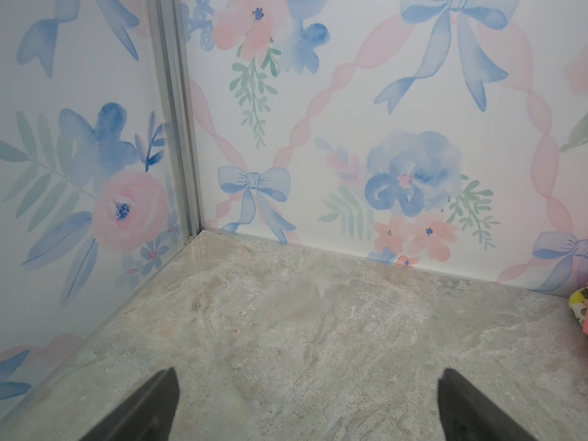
From the viewpoint of this photo, the spot at pixel x=491, y=26 is 345 mm away.
The spot at pixel x=57, y=356 sits 345 mm from the camera.
Comparing how far the spot at pixel x=476, y=79 and the spot at pixel x=312, y=360 are from the camera, the nearer is the spot at pixel x=312, y=360.
The distance from the camera to the spot at pixel x=484, y=42 is 353 mm.
The camera sees the spot at pixel x=343, y=149 at a depth of 451 mm.
In camera coordinates, the spot at pixel x=580, y=44 has a depth of 330 mm.
